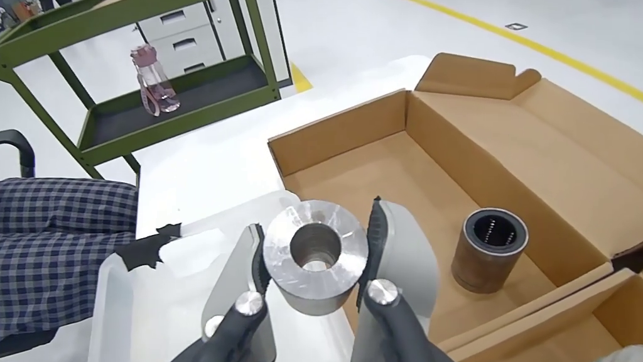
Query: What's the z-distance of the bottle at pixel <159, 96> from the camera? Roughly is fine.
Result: Looks like 99 centimeters.
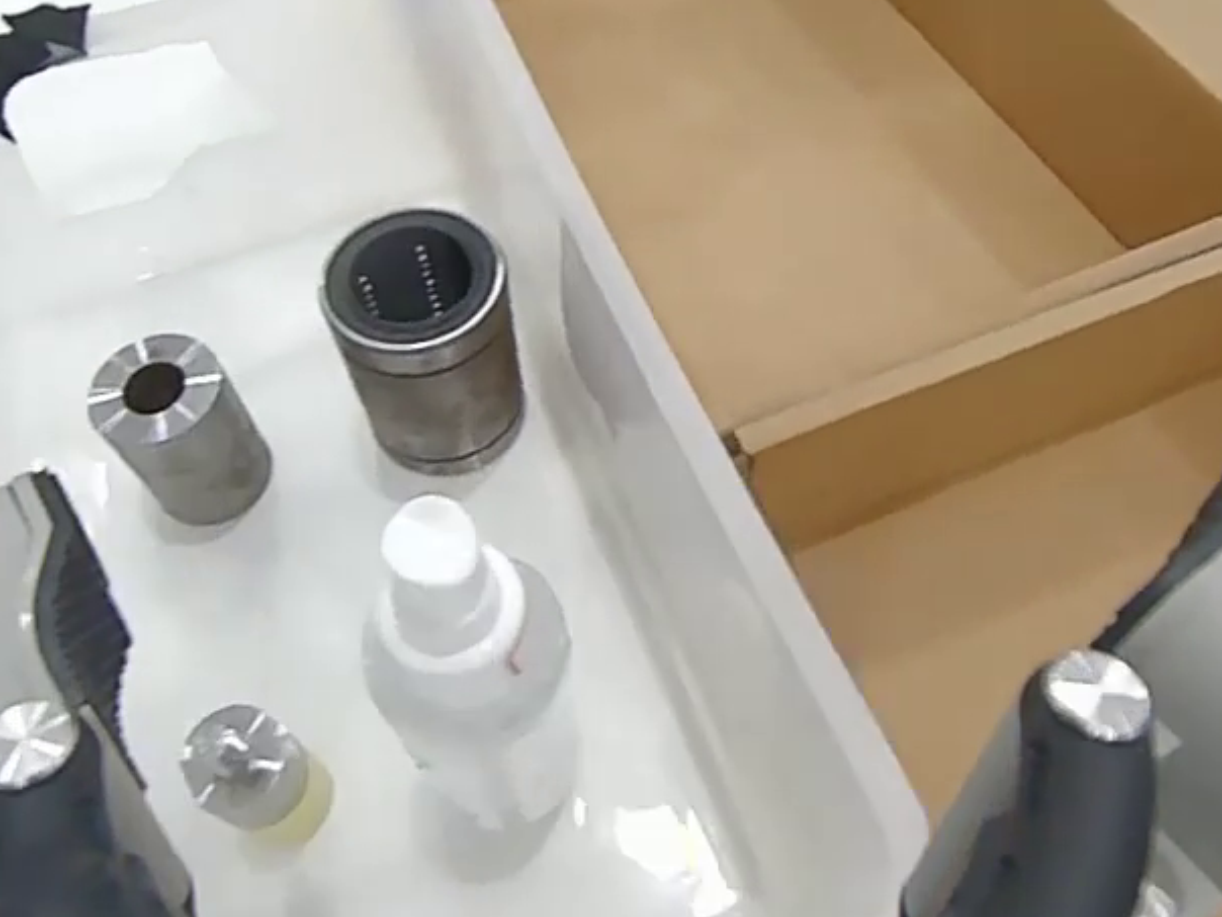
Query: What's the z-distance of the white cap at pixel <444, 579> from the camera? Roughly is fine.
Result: Looks like 15 centimeters.
